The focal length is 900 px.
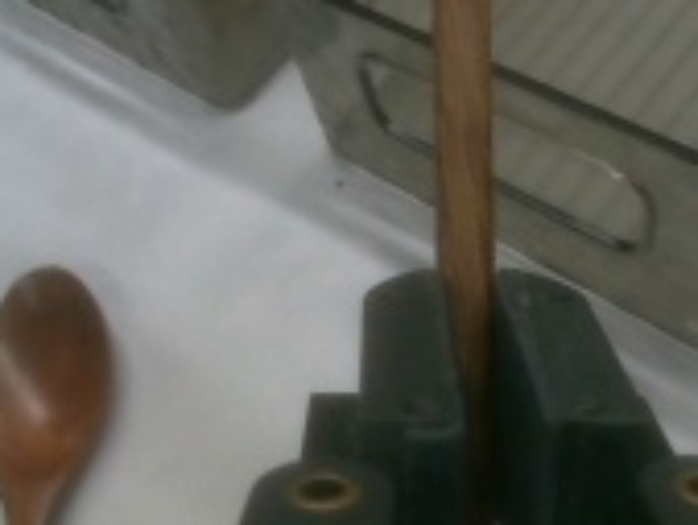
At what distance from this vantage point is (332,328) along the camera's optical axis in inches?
10.11

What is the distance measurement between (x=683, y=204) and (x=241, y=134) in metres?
0.165

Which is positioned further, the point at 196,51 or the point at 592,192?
the point at 196,51

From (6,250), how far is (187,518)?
0.391ft

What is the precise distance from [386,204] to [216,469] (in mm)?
93

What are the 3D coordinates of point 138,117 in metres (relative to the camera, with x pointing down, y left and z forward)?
(-0.051, 0.073, 0.320)

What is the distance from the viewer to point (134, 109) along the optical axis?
32.3 centimetres

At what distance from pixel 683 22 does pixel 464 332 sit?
23.5cm

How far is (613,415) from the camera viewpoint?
0.234ft

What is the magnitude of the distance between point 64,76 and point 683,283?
24.0 centimetres

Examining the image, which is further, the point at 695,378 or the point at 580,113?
the point at 695,378

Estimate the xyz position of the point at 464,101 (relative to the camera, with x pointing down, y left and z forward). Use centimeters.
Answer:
(-1.6, -1.2, 9.2)

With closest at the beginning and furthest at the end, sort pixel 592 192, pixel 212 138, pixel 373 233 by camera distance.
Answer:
pixel 592 192, pixel 373 233, pixel 212 138

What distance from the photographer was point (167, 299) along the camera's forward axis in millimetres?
276

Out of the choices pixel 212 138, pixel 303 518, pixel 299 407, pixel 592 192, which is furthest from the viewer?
pixel 212 138

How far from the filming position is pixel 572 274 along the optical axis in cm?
24.2

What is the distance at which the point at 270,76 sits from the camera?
0.312 metres

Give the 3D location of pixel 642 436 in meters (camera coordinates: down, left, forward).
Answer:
(0.014, -0.024, 0.071)

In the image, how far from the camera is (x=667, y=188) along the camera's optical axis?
7.11 inches

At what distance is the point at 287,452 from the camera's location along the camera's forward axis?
0.239 meters

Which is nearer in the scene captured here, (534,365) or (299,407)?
(534,365)

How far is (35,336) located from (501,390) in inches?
7.74

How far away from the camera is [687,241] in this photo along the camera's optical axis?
191 millimetres
